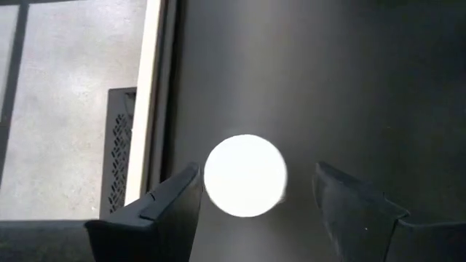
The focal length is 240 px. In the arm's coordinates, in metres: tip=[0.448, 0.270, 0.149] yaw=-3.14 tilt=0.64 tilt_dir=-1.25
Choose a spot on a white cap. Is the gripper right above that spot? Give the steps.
White cap: pixel (245, 175)
Going straight down, the gripper lands at: (261, 177)
Error right in the image ≈ -0.008 m
Error up in the image ≈ 0.001 m
Image right, in the arm's axes = (cos(yaw), sin(yaw)) = (cos(-3.14), sin(-3.14)) = (-1.000, -0.002)
Image up, in the arm's axes = (-sin(yaw), cos(yaw)) = (0.002, -1.000)
Move = error right × image right + error up × image up = -0.008 × (-1.000, -0.002) + 0.001 × (0.002, -1.000) = (0.008, -0.001) m
New position = tip + move = (0.448, 0.270) + (0.008, -0.001) = (0.456, 0.269) m
Length of the move = √(0.008² + (-0.001)²) = 0.008 m
Lined up (within 0.02 m)? 0.008 < 0.02, so yes
